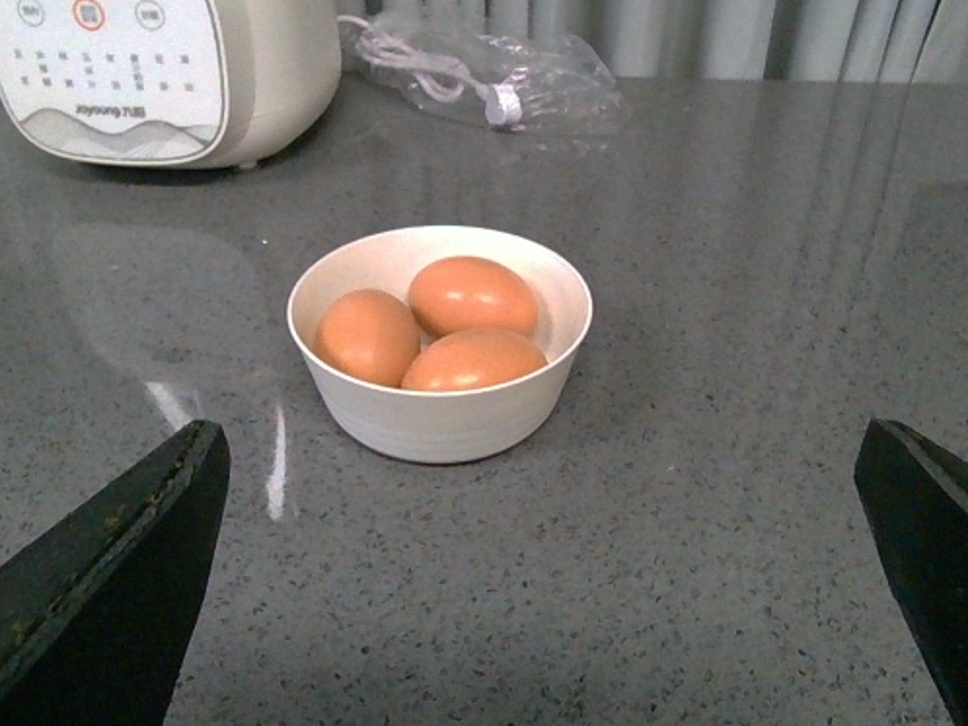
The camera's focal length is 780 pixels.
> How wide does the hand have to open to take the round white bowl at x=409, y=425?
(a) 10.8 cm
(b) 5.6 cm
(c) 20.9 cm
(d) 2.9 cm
a
